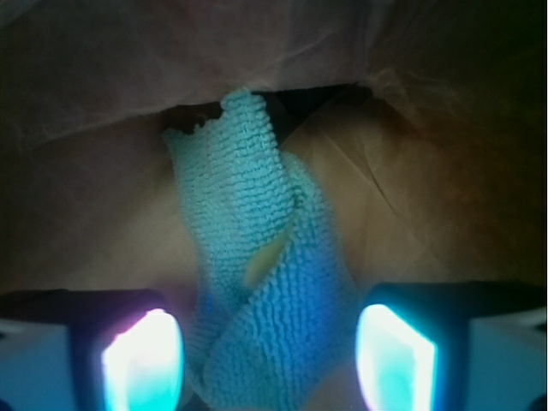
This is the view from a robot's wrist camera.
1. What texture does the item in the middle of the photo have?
A ribbed, knit-like texture
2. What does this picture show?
A twisted blue cloth lies on a wrinkled brown surface, with two brightly lit gripper fingers at the bottom corners.
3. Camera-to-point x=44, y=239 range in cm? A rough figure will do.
9 cm
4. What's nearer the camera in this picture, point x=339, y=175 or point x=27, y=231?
point x=27, y=231
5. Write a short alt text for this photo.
A crumpled blue cloth between the glowing fingers of a gripper.
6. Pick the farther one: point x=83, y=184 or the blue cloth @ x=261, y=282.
point x=83, y=184
